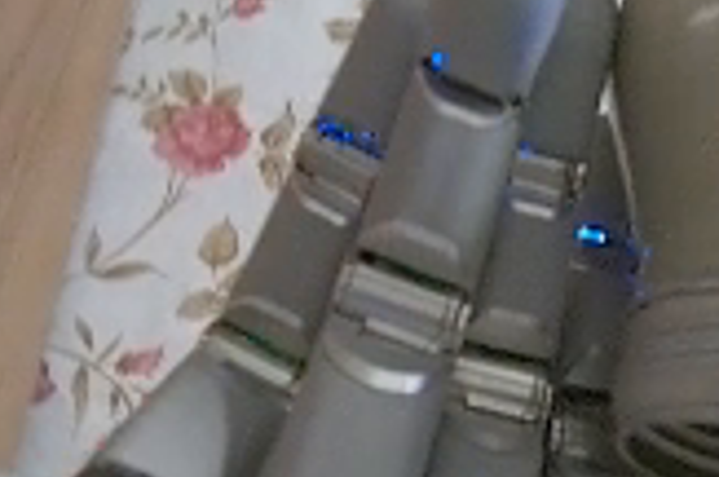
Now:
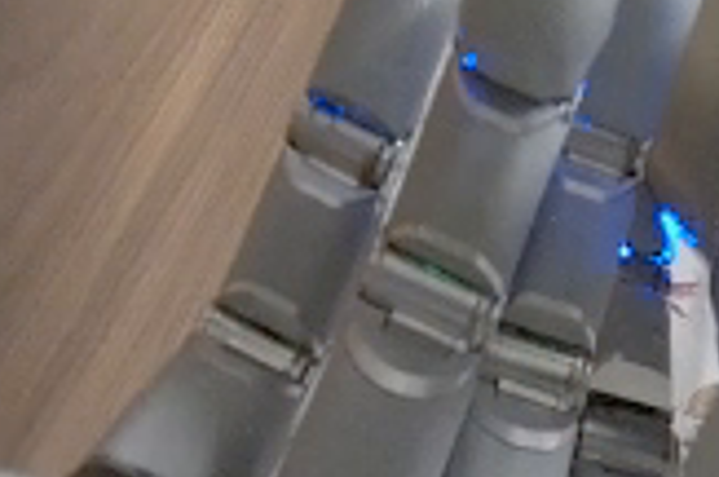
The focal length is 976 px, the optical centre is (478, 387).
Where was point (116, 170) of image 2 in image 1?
out of view
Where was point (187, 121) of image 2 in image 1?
out of view
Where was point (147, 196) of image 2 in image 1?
out of view
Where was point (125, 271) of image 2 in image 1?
out of view
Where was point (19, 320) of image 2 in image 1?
out of view
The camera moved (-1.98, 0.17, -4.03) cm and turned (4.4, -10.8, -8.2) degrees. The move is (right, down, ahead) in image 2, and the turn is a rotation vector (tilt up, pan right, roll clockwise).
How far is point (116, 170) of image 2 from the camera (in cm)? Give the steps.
Match in image 1: out of view, so can't triangulate
Depth by eye ≈ 35.8 cm
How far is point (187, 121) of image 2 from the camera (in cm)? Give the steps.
Match in image 1: out of view, so can't triangulate
Depth by eye ≈ 40.0 cm
